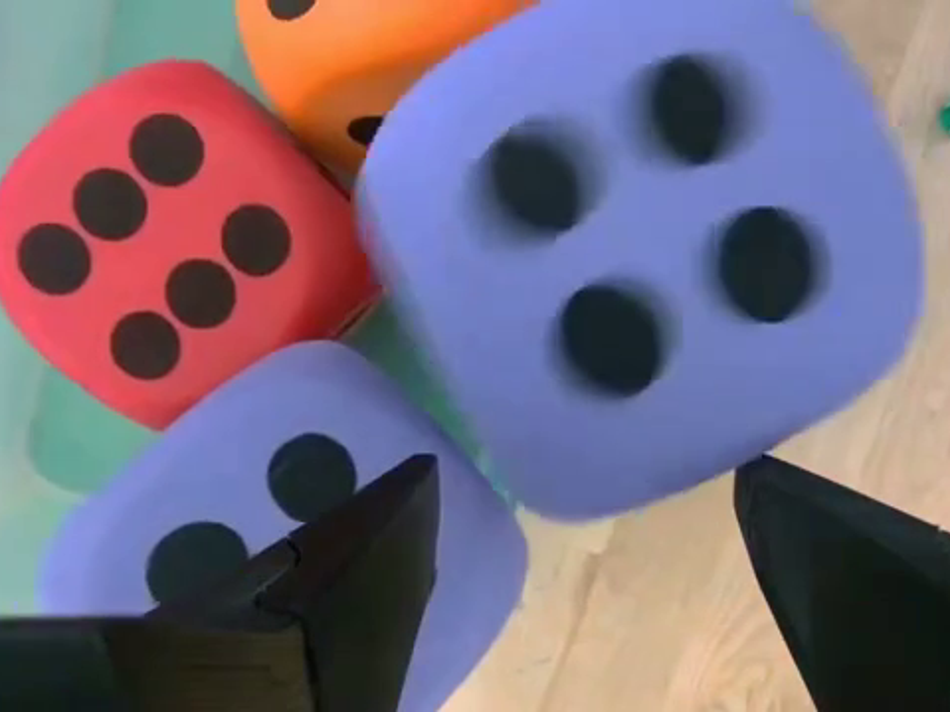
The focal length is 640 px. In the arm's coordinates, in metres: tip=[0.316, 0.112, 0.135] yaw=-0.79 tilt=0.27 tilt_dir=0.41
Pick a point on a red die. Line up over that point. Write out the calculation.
Red die: pixel (159, 236)
Going straight down, the gripper lands at: (588, 474)
Error right in the picture ≈ -0.094 m
Error up in the picture ≈ 0.046 m
Picture right, in the arm's axes = (cos(yaw), sin(yaw)) = (cos(-0.79), sin(-0.79)) = (0.704, -0.710)
Picture up, in the arm's axes = (-sin(yaw), cos(yaw)) = (0.710, 0.704)
Move = error right * picture right + error up * picture up = -0.094 * (0.704, -0.710) + 0.046 * (0.710, 0.704) = (-0.034, 0.099) m
New position = tip + move = (0.316, 0.112) + (-0.034, 0.099) = (0.282, 0.211) m
Distance to move = sqrt((-0.034)^2 + 0.099^2) = 0.105 m
Lined up before moving (within 0.02 m)? 0.105 >= 0.02, so no
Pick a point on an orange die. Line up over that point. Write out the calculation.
Orange die: pixel (347, 58)
Going straight down, the gripper lands at: (588, 474)
Error right in the picture ≈ -0.046 m
Error up in the picture ≈ 0.084 m
Picture right, in the arm's axes = (cos(yaw), sin(yaw)) = (cos(-0.79), sin(-0.79)) = (0.704, -0.710)
Picture up, in the arm's axes = (-sin(yaw), cos(yaw)) = (0.710, 0.704)
Move = error right * picture right + error up * picture up = -0.046 * (0.704, -0.710) + 0.084 * (0.710, 0.704) = (0.027, 0.092) m
New position = tip + move = (0.316, 0.112) + (0.027, 0.092) = (0.343, 0.204) m
Distance to move = sqrt(0.027^2 + 0.092^2) = 0.096 m
Lined up before moving (within 0.02 m)? 0.096 >= 0.02, so no
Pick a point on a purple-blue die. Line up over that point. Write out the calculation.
Purple-blue die: pixel (268, 517)
Going straight down, the gripper lands at: (588, 474)
Error right in the picture ≈ -0.059 m
Error up in the picture ≈ -0.011 m
Picture right, in the arm's axes = (cos(yaw), sin(yaw)) = (cos(-0.79), sin(-0.79)) = (0.704, -0.710)
Picture up, in the arm's axes = (-sin(yaw), cos(yaw)) = (0.710, 0.704)
Move = error right * picture right + error up * picture up = -0.059 * (0.704, -0.710) + (-0.011) * (0.710, 0.704) = (-0.049, 0.034) m
New position = tip + move = (0.316, 0.112) + (-0.049, 0.034) = (0.267, 0.146) m
Distance to move = sqrt((-0.049)^2 + 0.034^2) = 0.060 m
Lined up before moving (within 0.02 m)? 0.060 >= 0.02, so no
